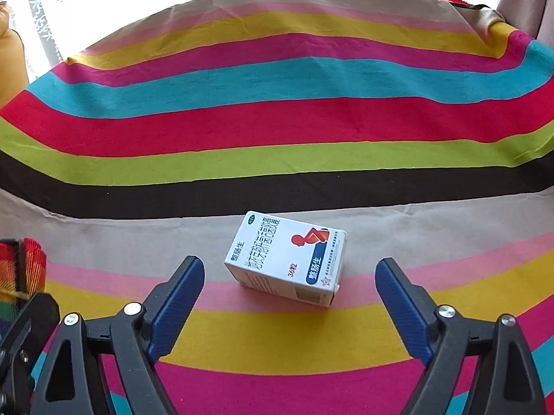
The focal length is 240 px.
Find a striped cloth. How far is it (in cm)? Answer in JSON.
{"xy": [293, 124], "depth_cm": 26.7}
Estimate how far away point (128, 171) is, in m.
0.24
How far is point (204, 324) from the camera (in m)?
0.15
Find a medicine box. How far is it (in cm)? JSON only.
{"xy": [289, 259], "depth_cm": 13.5}
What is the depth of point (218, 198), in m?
0.22
